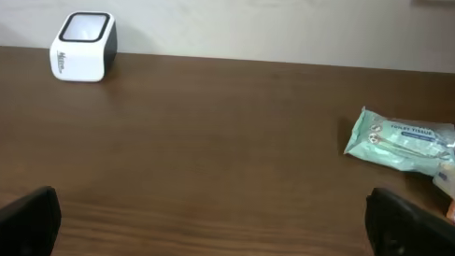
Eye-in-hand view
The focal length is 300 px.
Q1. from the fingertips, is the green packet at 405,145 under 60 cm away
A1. Yes.

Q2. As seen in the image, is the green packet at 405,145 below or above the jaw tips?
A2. Above.

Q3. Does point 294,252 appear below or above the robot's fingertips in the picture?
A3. Below.

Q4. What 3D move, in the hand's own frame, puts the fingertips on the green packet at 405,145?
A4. Right: 22.4 cm, down: 12.6 cm, forward: 21.9 cm.

